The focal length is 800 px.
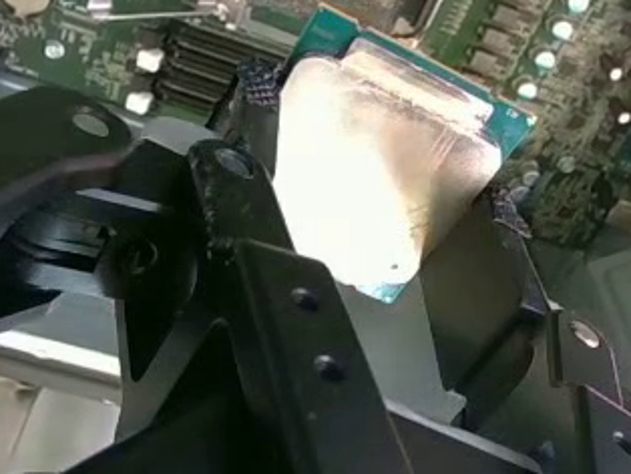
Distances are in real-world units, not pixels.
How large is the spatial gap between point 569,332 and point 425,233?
0.039 meters

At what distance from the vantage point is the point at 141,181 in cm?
10.7

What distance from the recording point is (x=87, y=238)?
4.11 inches

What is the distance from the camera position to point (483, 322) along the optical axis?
0.416 ft

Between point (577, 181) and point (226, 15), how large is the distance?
0.175 m

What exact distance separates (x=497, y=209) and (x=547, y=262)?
24.0cm

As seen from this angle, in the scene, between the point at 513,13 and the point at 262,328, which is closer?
the point at 262,328

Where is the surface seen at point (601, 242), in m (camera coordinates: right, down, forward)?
(0.130, 0.002, 0.361)

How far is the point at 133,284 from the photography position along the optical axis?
10.8cm

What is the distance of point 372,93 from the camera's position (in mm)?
139

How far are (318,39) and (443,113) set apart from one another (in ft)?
0.087

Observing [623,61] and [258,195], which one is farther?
[623,61]

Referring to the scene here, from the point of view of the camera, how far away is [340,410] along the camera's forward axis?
73 millimetres

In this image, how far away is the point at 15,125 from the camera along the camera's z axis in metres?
0.095

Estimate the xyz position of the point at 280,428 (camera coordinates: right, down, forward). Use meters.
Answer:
(-0.003, 0.017, 0.070)

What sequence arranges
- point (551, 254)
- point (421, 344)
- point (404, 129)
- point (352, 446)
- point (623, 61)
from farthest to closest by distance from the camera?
point (551, 254) > point (623, 61) > point (421, 344) > point (404, 129) > point (352, 446)

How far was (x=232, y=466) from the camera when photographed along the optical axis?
7.3 centimetres

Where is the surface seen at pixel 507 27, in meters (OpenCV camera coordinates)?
(0.077, -0.085, 0.319)

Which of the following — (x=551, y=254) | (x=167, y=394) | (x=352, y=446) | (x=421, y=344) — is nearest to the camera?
(x=352, y=446)

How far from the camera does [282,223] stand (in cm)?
10.2

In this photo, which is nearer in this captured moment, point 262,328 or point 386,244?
point 262,328

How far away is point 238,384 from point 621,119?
0.292 metres

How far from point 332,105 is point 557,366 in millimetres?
59
